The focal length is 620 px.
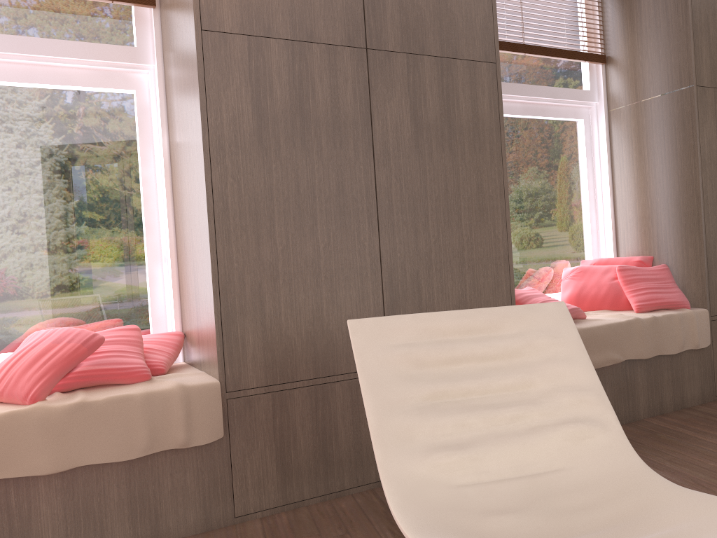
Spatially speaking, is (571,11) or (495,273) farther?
(571,11)

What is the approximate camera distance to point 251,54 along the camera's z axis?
7.64 feet

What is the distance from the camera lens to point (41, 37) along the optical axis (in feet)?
8.53

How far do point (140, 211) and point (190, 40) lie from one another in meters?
0.86

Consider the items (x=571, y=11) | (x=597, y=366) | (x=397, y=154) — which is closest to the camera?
(x=397, y=154)

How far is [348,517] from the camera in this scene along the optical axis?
2.26 m

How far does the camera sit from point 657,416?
3305 mm

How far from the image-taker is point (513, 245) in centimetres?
382

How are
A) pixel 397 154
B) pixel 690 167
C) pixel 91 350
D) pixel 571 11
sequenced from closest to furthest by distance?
pixel 91 350
pixel 397 154
pixel 690 167
pixel 571 11

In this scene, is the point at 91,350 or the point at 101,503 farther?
the point at 91,350

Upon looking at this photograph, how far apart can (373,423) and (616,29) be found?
11.3ft

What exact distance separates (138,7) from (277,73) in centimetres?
88

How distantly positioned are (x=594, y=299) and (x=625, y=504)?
2331 millimetres

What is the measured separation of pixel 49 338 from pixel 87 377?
21 cm

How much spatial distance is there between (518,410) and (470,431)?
0.15 m

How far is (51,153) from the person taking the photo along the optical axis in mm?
2663

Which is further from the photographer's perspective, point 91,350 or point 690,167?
point 690,167

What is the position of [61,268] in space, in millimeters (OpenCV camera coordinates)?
(-1275, -2, 2670)

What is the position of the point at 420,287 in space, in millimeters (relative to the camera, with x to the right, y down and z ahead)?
(265, 79, 2652)

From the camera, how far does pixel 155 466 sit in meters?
2.14

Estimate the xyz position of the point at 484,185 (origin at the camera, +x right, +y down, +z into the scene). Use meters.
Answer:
(0.57, -0.38, 2.82)

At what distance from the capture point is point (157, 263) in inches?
112

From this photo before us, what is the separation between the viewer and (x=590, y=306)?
12.0ft
